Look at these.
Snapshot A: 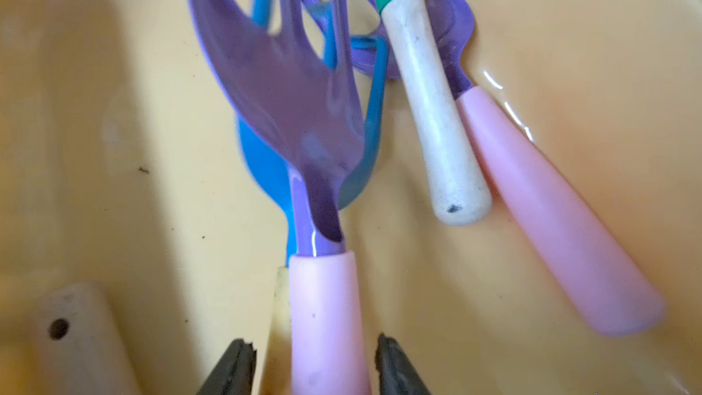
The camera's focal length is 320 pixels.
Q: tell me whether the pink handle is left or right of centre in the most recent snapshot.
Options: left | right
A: right
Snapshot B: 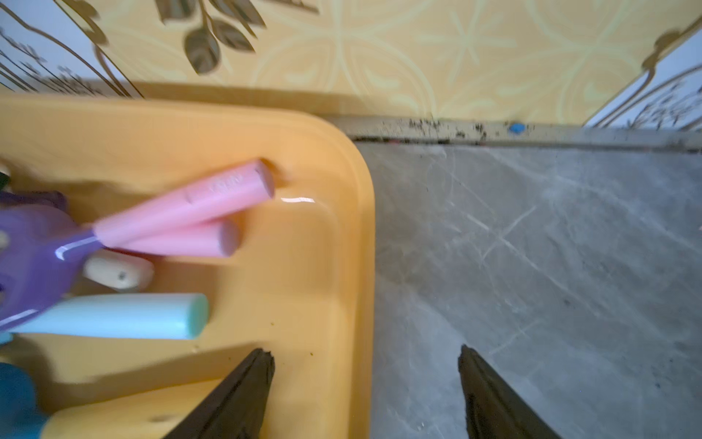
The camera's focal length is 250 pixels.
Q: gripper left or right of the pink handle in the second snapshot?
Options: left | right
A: right
